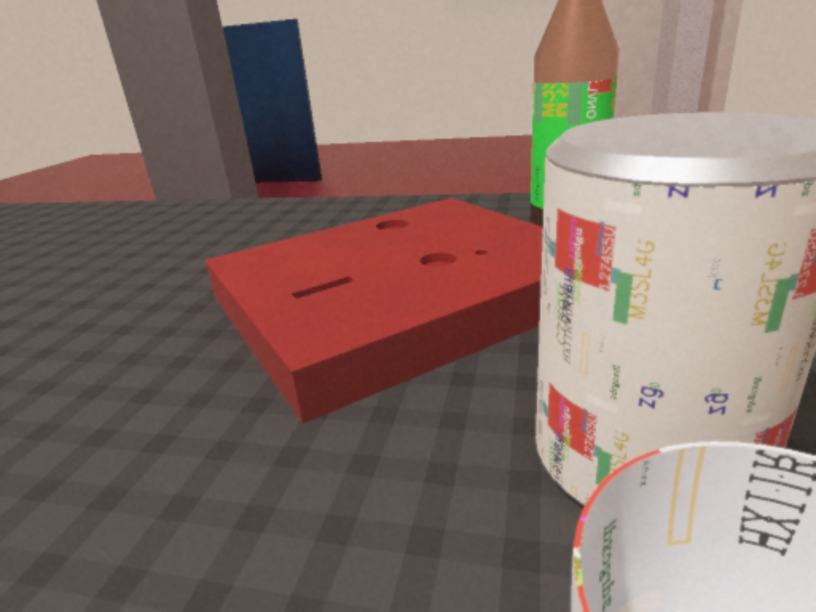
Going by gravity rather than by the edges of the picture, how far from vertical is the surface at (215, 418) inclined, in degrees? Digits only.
90
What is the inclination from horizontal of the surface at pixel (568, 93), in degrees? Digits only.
90
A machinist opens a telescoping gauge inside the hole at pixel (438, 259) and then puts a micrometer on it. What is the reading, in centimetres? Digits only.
2
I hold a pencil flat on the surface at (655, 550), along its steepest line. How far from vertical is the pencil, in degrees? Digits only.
7
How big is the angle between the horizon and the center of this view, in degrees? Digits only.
26
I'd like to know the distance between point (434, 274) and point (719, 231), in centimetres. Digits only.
17
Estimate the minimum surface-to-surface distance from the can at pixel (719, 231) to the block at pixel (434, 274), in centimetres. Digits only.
5
